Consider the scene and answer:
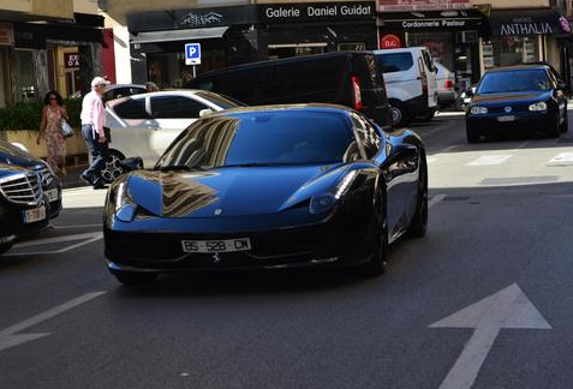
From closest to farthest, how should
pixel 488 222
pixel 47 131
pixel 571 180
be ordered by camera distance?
pixel 488 222, pixel 571 180, pixel 47 131

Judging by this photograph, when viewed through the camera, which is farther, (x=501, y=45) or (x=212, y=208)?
(x=501, y=45)

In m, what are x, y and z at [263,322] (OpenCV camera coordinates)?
(-0.14, 0.78, 8.29)

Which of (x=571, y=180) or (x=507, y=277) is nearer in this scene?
(x=507, y=277)

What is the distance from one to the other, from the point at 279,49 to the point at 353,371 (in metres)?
42.8

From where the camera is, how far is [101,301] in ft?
31.3

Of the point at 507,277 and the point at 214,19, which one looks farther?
the point at 214,19

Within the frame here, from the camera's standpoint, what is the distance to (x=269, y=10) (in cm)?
4799

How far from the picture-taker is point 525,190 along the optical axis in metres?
16.6

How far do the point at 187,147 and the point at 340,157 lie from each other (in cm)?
131

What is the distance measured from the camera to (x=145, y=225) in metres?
9.47

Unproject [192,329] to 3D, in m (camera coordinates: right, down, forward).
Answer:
(-0.56, 0.81, 8.16)

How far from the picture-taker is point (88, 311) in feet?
30.0

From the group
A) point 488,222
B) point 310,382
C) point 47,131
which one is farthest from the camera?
point 47,131

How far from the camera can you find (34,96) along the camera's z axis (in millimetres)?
33719

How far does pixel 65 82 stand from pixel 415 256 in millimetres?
25444

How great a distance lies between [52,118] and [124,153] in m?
2.53

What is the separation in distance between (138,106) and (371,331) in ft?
55.5

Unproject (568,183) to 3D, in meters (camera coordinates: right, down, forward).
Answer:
(3.56, -0.14, 17.24)

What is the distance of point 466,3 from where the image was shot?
5262 centimetres

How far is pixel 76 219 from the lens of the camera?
1699 cm

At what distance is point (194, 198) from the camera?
31.6 ft

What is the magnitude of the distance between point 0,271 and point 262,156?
2.94 meters
